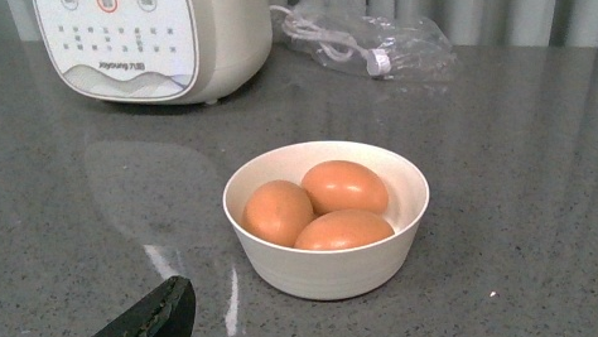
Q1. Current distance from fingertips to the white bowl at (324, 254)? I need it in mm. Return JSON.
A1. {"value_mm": 144}

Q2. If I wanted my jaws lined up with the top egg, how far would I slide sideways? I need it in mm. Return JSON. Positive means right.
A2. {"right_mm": -10}

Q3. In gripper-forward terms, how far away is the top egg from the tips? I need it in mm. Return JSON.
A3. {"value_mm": 189}

